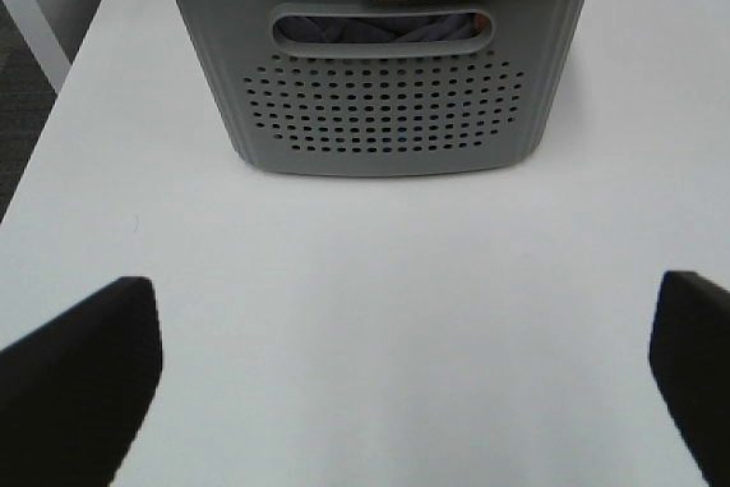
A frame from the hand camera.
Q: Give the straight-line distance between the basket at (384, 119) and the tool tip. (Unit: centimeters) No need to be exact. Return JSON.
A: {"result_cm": 29}
